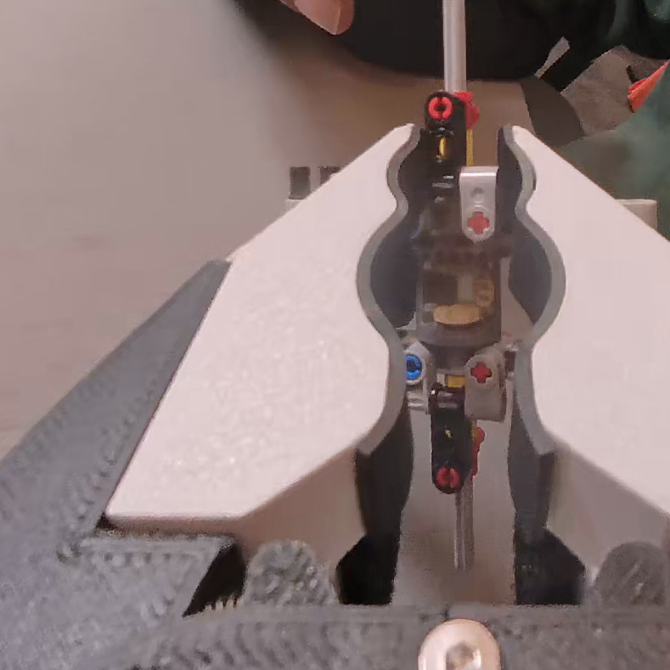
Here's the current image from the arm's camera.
**Say whether point (633,185) sits closer to the lens than the half-built lego assembly at (455,300) does.**
no

**Say whether point (13,365) sits closer to the lens than point (202,398) does.**
no

**How far off is point (348,268) from whoever took this picture? Report lengths in millimeters. Digits only.**
96

